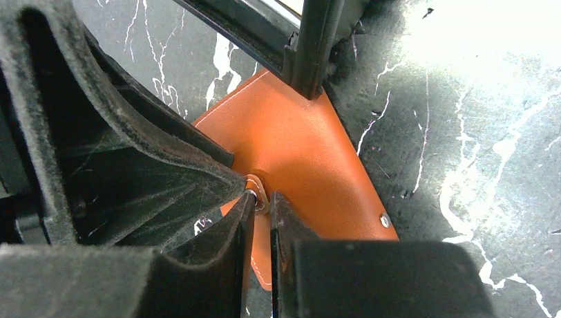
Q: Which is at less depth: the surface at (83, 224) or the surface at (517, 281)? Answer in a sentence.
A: Comparing how far the surface at (83, 224) and the surface at (517, 281) are from the camera, the nearer is the surface at (83, 224).
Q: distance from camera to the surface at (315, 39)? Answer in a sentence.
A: The surface at (315, 39) sits 8.8 centimeters from the camera.
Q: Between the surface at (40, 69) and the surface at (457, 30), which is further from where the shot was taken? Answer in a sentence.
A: Of the surface at (457, 30) and the surface at (40, 69), the one farther from the camera is the surface at (457, 30).
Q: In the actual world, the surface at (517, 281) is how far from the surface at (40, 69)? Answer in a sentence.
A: Going straight from the surface at (517, 281) to the surface at (40, 69) covers 18.2 centimeters.
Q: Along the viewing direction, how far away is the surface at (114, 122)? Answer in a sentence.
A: The surface at (114, 122) has a depth from the camera of 6.7 centimeters.
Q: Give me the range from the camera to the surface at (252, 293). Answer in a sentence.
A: The surface at (252, 293) lies at roughly 19.5 centimeters from the camera.
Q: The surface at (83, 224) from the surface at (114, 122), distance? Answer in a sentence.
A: A straight line from the surface at (83, 224) to the surface at (114, 122) would be 4.3 centimeters long.
